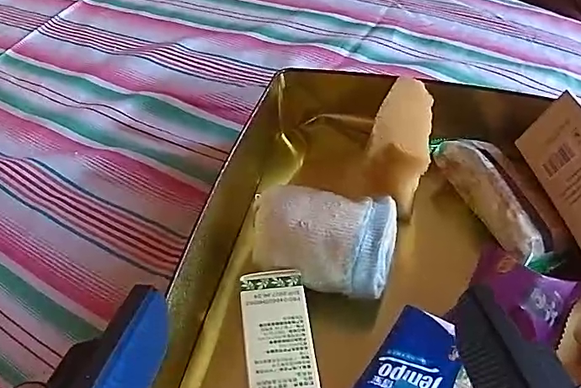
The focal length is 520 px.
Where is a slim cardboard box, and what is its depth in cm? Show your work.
Position in the image: (279, 352)
Opposite edges: (244, 353), (313, 343)
Size in the image = sqrt((313 - 244)**2 + (353 - 343)**2) = 70 px
True size ~ 3.1 cm
Depth = focal length * true size / size in the image = 520 * 3.1 / 70 = 23.0 cm
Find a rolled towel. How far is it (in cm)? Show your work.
Position in the image: (328, 243)
Opposite edges: (253, 232), (394, 251)
Size in the image = sqrt((394 - 253)**2 + (251 - 232)**2) = 142 px
True size ~ 7.1 cm
Depth = focal length * true size / size in the image = 520 * 7.1 / 142 = 26.0 cm
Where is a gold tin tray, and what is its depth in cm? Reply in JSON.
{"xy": [206, 230], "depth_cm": 25.4}
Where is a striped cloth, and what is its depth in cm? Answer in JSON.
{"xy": [55, 87], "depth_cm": 41.4}
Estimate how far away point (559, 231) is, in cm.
26.1
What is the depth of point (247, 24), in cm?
48.6
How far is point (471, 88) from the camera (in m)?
0.329
